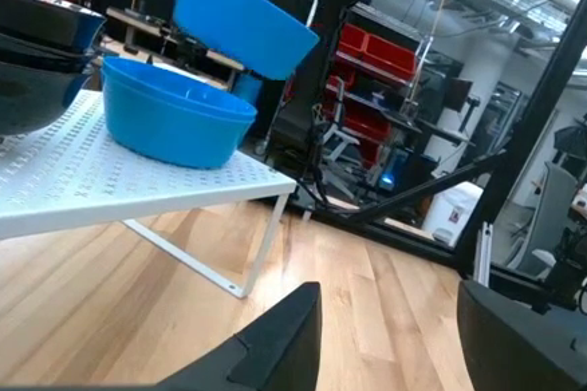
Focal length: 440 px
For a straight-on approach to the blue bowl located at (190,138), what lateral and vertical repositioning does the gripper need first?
136 mm left, 8 mm up
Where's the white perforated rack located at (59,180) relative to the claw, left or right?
left
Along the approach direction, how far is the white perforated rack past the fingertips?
roughly 131 mm
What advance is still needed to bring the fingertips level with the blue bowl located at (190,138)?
roughly 239 mm
